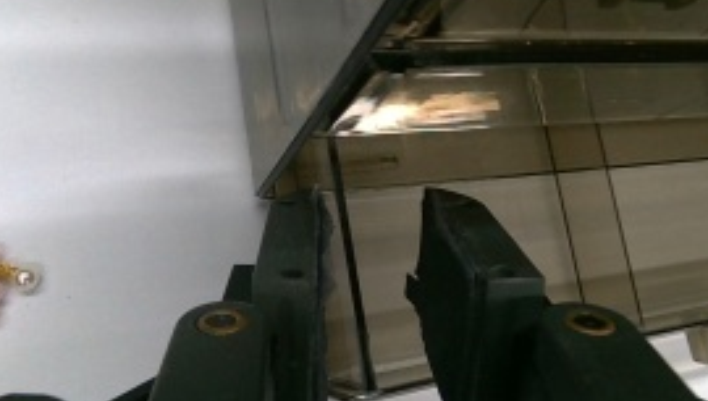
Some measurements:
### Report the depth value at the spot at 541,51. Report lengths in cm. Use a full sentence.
From the lens, the spot at 541,51 is about 6.9 cm away.

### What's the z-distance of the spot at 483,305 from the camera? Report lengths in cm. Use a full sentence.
In camera coordinates, the spot at 483,305 has a depth of 6.4 cm.

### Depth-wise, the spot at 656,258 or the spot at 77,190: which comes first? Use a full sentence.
The spot at 656,258 and the spot at 77,190 differ in depth, and the closer of them is the spot at 77,190.

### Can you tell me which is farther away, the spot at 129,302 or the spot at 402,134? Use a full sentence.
As for the spot at 129,302 and the spot at 402,134, the farther away is the spot at 402,134.

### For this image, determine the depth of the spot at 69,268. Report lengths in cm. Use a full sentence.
In this image, the depth of the spot at 69,268 is roughly 11.6 cm.

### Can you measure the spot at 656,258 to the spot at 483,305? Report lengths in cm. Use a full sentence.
The spot at 483,305 lies at a distance from the spot at 656,258 of about 12.4 cm.

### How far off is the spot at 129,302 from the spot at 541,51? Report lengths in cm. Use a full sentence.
The segment joining the spot at 541,51 and the spot at 129,302 has a length of 9.4 cm.

